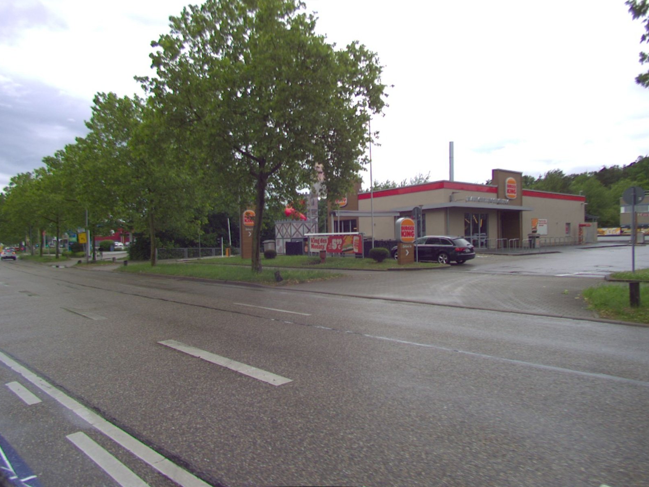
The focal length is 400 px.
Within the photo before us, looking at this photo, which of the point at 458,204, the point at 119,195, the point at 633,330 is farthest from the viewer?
the point at 458,204

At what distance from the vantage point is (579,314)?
28.8 feet

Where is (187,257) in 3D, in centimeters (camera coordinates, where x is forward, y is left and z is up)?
(4119, 1408, -143)

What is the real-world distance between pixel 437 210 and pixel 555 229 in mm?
17882

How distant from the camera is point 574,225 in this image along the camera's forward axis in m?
43.5

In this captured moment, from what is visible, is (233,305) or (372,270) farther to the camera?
(372,270)

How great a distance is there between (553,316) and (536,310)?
73 centimetres

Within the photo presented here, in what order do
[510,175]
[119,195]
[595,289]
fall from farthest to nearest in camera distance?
[510,175], [119,195], [595,289]

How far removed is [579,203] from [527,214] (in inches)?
439

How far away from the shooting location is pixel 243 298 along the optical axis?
1249cm

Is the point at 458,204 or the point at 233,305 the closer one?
the point at 233,305

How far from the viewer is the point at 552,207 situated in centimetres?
4044

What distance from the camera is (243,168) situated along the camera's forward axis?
22.4m

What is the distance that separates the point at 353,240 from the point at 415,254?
4024 mm

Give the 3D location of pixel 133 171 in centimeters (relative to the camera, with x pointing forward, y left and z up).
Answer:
(2402, 1145, 419)

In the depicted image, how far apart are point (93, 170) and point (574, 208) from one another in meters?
45.0

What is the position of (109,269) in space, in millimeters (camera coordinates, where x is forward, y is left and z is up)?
(33052, 17742, -2065)

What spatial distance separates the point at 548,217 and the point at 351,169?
99.9 feet

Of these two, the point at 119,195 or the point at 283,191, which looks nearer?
the point at 283,191

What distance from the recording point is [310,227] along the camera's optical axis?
108ft

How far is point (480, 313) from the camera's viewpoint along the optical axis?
9289 mm

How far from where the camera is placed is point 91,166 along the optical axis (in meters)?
24.5

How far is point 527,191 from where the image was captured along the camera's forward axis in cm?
3749
